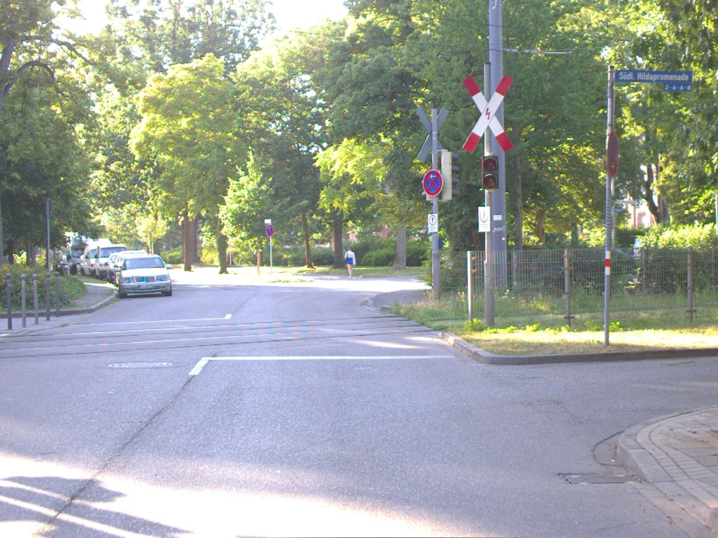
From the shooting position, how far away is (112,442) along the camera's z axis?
12.5 metres

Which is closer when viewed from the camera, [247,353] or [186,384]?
[186,384]

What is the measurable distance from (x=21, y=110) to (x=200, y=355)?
114 ft

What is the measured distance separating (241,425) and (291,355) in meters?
7.88

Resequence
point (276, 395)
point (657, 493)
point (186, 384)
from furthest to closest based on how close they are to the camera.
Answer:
point (186, 384) > point (276, 395) > point (657, 493)

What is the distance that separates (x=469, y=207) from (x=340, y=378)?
944 inches

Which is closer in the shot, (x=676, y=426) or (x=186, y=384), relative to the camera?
(x=676, y=426)

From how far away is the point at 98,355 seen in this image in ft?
71.4

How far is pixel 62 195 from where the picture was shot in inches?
2177

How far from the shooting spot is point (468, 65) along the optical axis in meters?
37.1

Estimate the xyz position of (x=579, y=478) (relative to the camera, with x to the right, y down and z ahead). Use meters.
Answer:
(1.49, 1.41, 10.39)

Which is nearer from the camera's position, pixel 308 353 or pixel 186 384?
pixel 186 384

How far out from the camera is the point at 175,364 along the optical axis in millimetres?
19686

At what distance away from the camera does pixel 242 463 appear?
36.9ft

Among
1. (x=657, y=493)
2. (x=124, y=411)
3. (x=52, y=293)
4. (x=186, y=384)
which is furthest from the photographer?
(x=52, y=293)

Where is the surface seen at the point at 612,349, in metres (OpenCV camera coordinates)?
(3.21, 1.00, 19.40)

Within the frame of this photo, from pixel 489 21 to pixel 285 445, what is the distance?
88.0 ft

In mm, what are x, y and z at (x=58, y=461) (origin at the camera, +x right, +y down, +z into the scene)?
(-2229, 1422, 11447)

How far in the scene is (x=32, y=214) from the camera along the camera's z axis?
5395cm

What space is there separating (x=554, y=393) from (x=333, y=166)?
6396 cm

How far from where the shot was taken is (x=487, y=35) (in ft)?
125

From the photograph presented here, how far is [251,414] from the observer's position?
46.9ft

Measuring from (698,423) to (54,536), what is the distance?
6040 millimetres
